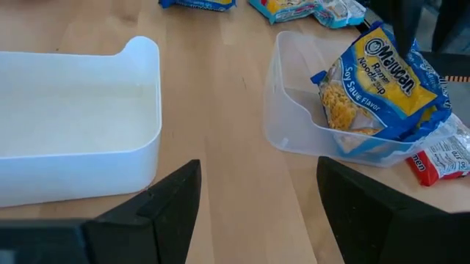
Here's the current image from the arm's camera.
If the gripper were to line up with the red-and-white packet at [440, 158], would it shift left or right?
right

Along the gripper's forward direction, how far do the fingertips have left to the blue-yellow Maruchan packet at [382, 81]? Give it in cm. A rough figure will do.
17 cm

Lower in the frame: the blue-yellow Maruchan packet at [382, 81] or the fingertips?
the fingertips

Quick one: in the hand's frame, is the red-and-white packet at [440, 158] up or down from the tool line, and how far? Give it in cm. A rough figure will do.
8 cm down

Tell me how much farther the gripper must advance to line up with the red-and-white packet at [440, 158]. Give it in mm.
167 mm

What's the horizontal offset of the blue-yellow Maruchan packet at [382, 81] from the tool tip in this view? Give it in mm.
154 mm to the right

